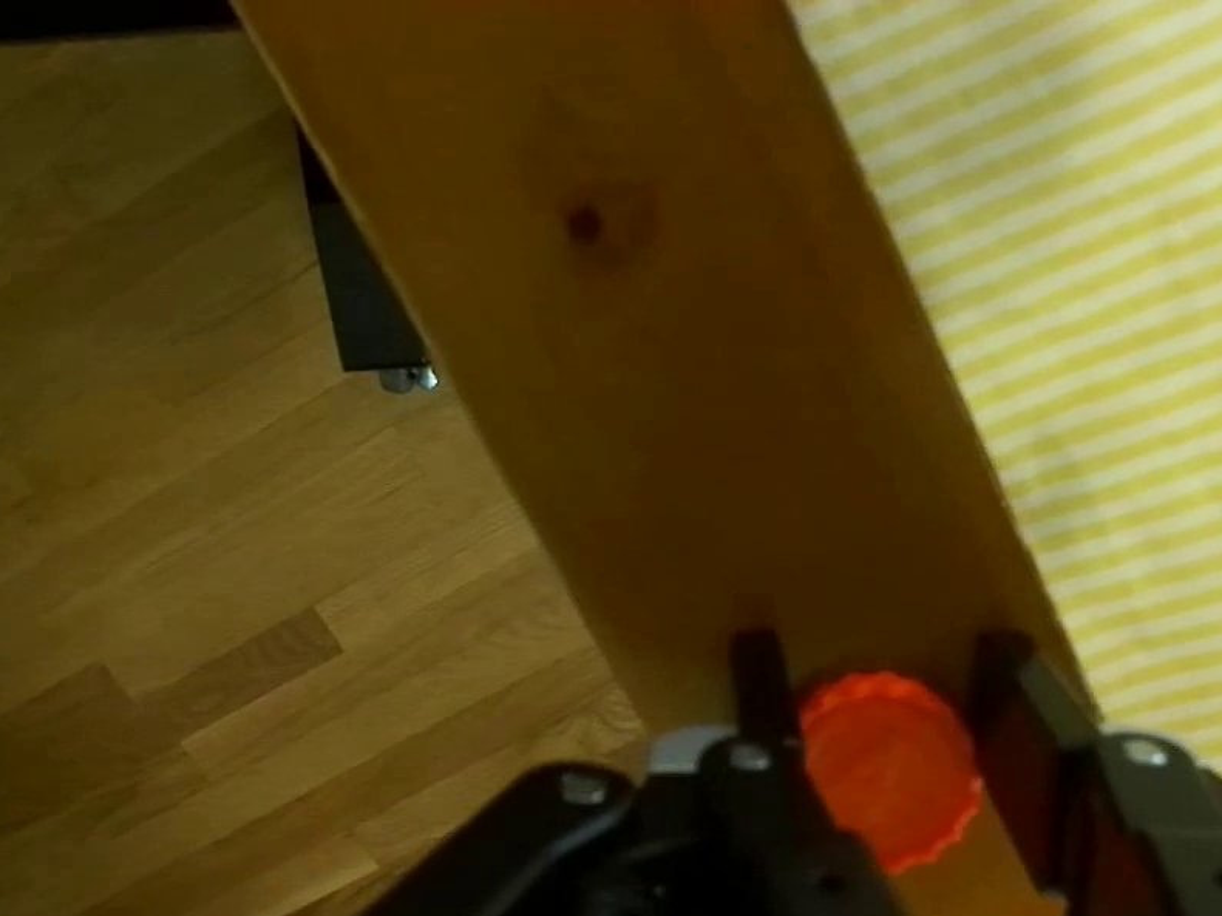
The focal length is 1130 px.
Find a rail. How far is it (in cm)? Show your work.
Pixel: (739, 356)
Edge pixels: (486, 444), (883, 219)
Size in the image = √((883 - 486)² + (444 - 219)²) = 456 px
Real size ≈ 6.3 cm
Depth = focal length × real size / size in the image = 1130 × 6.3 / 456 = 15.6 cm
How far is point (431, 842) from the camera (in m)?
1.196
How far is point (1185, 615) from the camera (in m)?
0.276
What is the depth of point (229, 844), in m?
1.203
